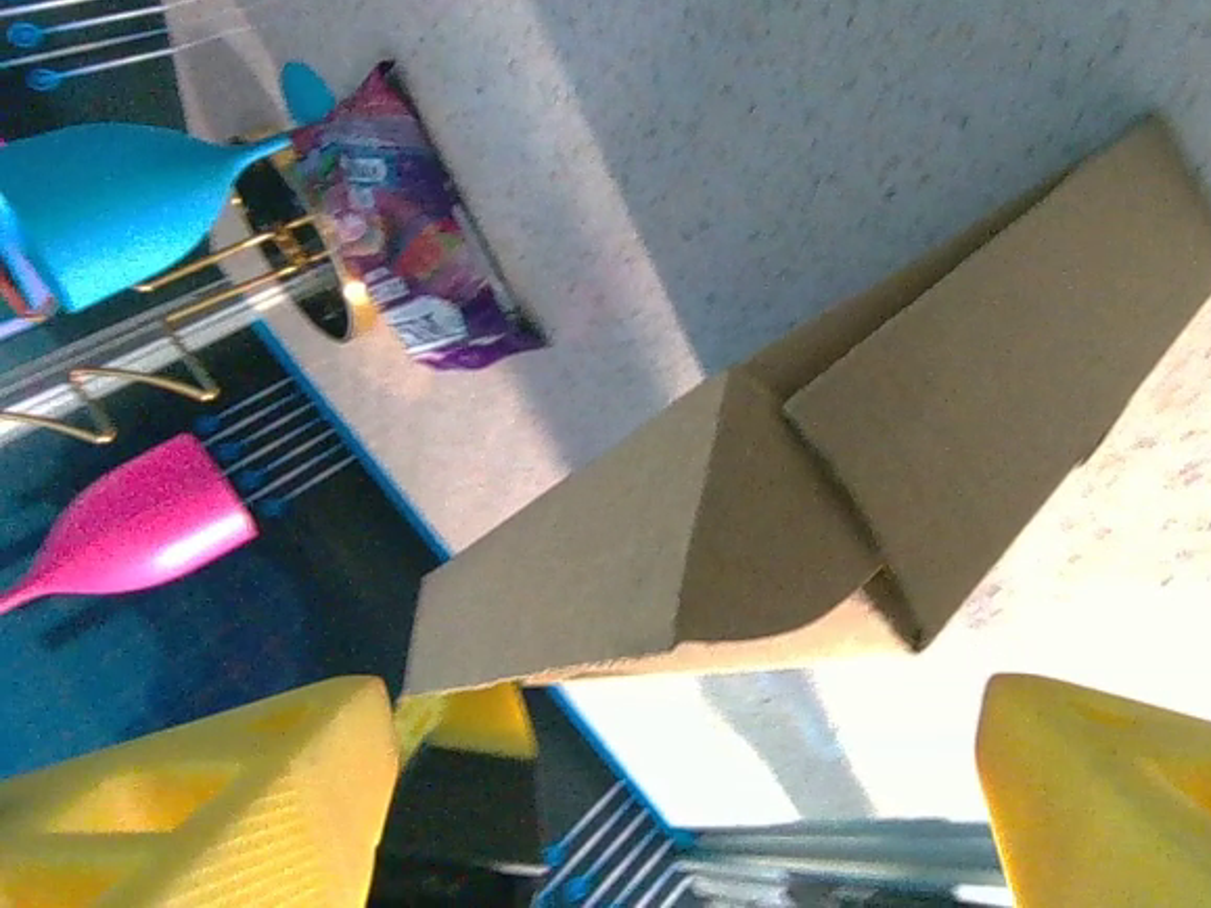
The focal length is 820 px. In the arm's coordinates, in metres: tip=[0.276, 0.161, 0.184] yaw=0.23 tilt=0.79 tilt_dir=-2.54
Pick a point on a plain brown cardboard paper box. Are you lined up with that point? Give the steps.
Plain brown cardboard paper box: pixel (825, 498)
Going straight down, the gripper lands at: (881, 520)
Error right in the picture: about -0.008 m
Error up in the picture: about 0.001 m
Picture right, in the arm's axes = (cos(yaw), sin(yaw)) = (cos(0.23), sin(0.23)) = (0.974, 0.228)
Picture up, in the arm's axes = (-sin(yaw), cos(yaw)) = (-0.228, 0.974)
Move = error right * picture right + error up * picture up = -0.008 * (0.974, 0.228) + 0.001 * (-0.228, 0.974) = (-0.008, -0.001) m
Target = tip + move = (0.276, 0.161) + (-0.008, -0.001) = (0.268, 0.160) m
Length of the move = sqrt((-0.008)^2 + (-0.001)^2) = 0.008 m
Lined up (within 0.02 m)? 0.008 < 0.02, so yes
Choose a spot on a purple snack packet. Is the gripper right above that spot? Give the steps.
Purple snack packet: pixel (373, 180)
Going straight down, the gripper lands at: (881, 520)
Error right in the picture: about -0.337 m
Error up in the picture: about -0.088 m, after correcting for the viewing angle (in raw pixels, the point is above the landing spot)
Picture right, in the arm's axes = (cos(yaw), sin(yaw)) = (cos(0.23), sin(0.23)) = (0.974, 0.228)
Picture up, in the arm's axes = (-sin(yaw), cos(yaw)) = (-0.228, 0.974)
Move = error right * picture right + error up * picture up = -0.337 * (0.974, 0.228) + (-0.088) * (-0.228, 0.974) = (-0.308, -0.163) m
Target = tip + move = (0.276, 0.161) + (-0.308, -0.163) = (-0.032, -0.002) m
Length of the move = sqrt((-0.308)^2 + (-0.163)^2) = 0.348 m
Lined up (within 0.02 m)? 0.348 >= 0.02, so no
